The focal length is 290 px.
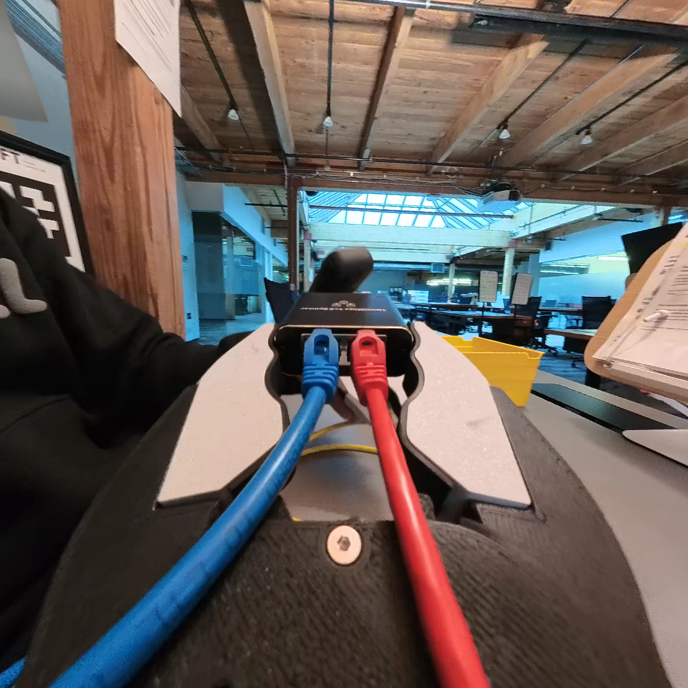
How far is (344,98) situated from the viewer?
12.185ft

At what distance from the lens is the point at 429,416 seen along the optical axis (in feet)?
0.261

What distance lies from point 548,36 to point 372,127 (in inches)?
82.40

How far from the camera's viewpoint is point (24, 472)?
0.682 ft

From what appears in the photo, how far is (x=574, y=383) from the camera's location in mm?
686

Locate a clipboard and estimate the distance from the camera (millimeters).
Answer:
(651,316), 387 millimeters

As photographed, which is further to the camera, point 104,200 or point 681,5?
point 681,5

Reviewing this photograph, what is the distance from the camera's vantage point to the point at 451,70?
10.578 ft

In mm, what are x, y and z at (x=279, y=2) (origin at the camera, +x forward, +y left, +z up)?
(2524, 562, 2985)

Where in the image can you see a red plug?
(368, 357)

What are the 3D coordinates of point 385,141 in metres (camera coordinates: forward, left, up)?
(4.673, -0.676, 3.287)

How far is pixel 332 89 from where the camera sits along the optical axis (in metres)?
3.573

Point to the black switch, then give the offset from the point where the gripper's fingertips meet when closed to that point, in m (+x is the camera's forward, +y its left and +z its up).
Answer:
[344, 313], offset (-0.024, 0.000, 0.005)

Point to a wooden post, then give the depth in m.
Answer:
(123, 167), 0.745 m

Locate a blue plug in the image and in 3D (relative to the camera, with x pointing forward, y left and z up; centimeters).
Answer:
(320, 353), at (9.9, 0.8, -0.3)

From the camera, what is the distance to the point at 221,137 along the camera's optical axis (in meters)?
4.633

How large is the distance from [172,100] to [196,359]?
3.086ft

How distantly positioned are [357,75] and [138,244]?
153.24 inches

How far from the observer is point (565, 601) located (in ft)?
0.148

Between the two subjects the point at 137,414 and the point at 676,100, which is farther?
the point at 676,100

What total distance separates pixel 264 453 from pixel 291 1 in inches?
153.44

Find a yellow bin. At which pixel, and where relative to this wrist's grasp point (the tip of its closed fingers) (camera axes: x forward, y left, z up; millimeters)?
(495, 364), offset (345, -257, -44)

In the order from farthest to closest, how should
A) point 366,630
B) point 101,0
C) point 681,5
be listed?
point 681,5 → point 101,0 → point 366,630
